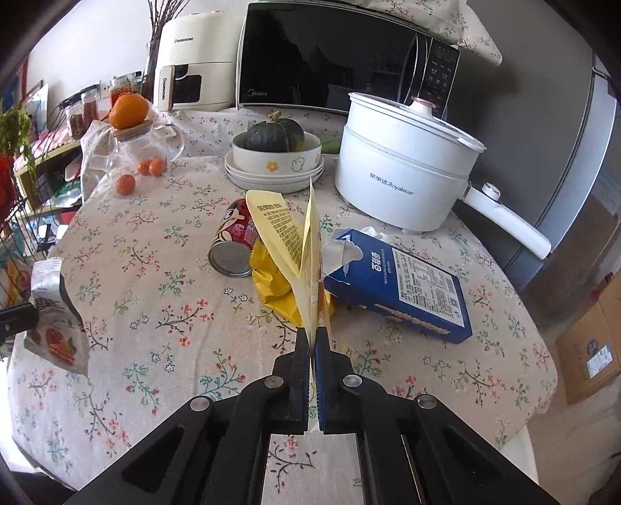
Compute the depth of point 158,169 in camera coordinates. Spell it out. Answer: Thirty-seven centimetres
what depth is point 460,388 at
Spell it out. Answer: Nineteen centimetres
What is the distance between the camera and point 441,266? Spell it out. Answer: Thirty-two centimetres
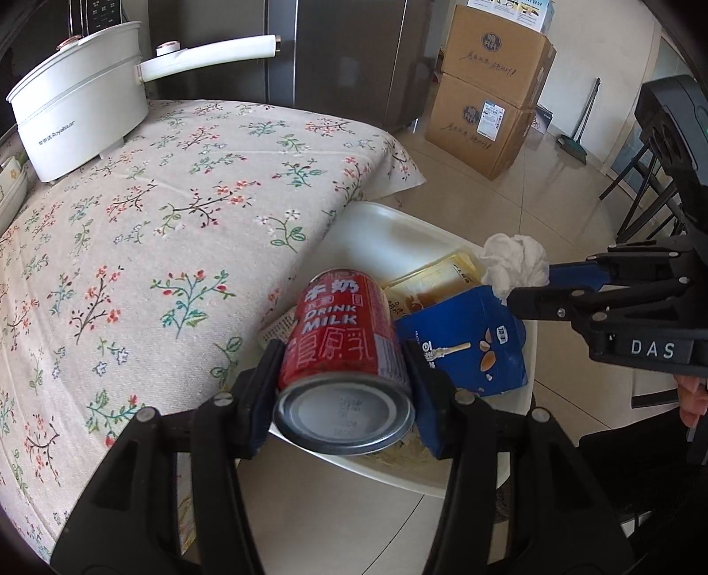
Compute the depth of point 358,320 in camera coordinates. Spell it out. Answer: Ten centimetres
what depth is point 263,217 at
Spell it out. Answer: Seventeen centimetres
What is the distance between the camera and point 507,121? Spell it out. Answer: Sixty-seven centimetres
